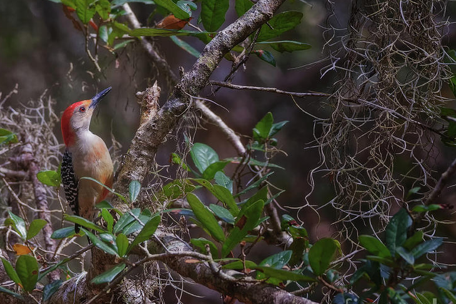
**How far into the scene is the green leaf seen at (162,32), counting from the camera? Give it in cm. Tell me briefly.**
The camera sees the green leaf seen at (162,32) at a depth of 78.0 cm.

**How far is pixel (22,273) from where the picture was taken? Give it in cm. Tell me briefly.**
Looking through the camera, pixel (22,273) is about 73.2 cm away.

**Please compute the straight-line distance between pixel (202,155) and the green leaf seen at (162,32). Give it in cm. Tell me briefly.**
As the crow flies, pixel (202,155) to the green leaf seen at (162,32) is 16.0 cm.

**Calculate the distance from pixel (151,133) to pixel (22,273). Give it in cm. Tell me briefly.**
distance from pixel (151,133) to pixel (22,273) is roughly 22.8 cm

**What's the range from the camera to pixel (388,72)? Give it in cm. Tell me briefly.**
The distance between the lens and pixel (388,72) is 76.8 cm.

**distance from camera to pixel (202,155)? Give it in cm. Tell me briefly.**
The depth of pixel (202,155) is 79.6 cm.

